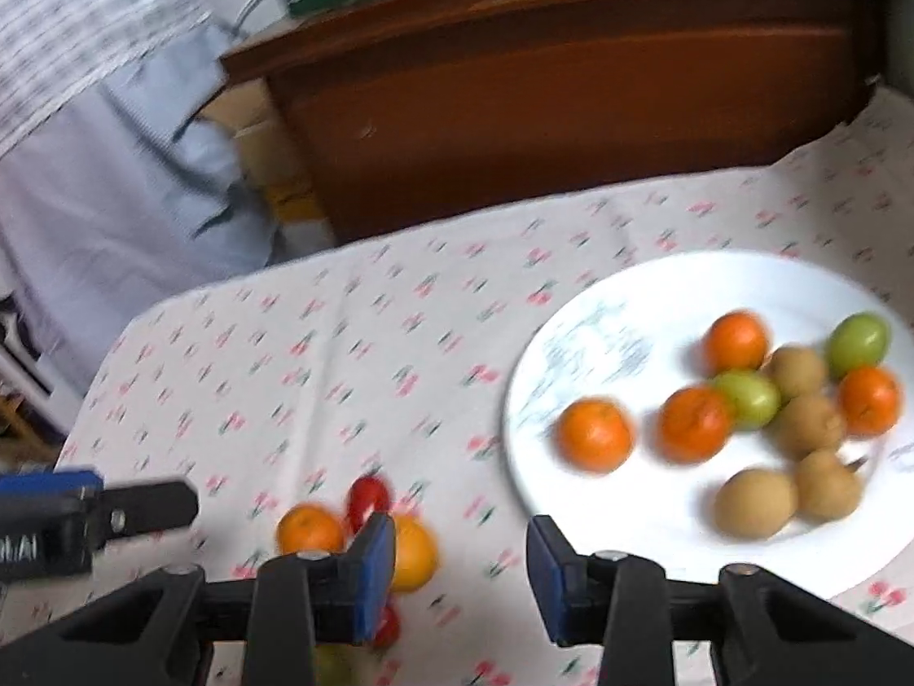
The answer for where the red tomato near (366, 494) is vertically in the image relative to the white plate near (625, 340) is down.
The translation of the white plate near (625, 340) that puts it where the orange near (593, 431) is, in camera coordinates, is 3.1 cm left, 4.1 cm down and 6.1 cm back.
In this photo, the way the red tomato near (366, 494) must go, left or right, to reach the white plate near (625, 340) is right.
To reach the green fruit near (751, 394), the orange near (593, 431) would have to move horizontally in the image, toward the right.
